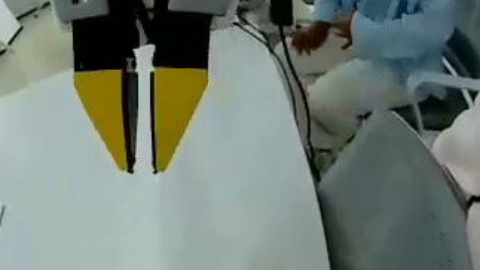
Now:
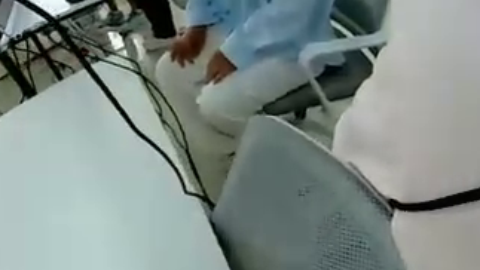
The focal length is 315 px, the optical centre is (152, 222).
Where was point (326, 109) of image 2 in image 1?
[421, 134]
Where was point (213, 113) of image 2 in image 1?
[323, 107]
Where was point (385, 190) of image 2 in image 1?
[467, 187]
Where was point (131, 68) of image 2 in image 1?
[264, 42]
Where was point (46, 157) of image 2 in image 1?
hidden
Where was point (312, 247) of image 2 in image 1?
[401, 225]
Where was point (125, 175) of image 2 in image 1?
[247, 129]
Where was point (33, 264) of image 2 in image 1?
[143, 183]
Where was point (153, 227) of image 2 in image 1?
[265, 179]
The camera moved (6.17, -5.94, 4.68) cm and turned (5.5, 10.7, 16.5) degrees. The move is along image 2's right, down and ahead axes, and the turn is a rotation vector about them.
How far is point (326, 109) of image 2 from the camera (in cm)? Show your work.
In image 1: (421, 134)
Lens distortion: too large to triangulate
Depth ~ 75.2 cm
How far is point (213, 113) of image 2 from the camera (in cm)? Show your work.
In image 1: (323, 107)
Lens distortion: too large to triangulate
Depth ~ 81.1 cm
